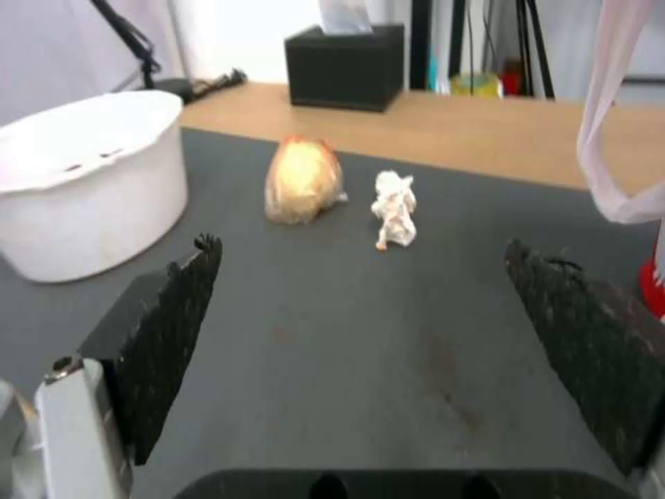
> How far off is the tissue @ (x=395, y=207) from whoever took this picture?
about 319 mm
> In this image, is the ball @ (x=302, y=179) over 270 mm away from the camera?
yes
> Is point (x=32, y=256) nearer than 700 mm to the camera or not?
yes
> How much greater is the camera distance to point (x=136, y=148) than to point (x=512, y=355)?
about 67 mm
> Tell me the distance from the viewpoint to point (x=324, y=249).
about 346 mm
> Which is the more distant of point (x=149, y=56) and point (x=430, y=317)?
point (x=149, y=56)
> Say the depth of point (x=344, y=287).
about 307 mm
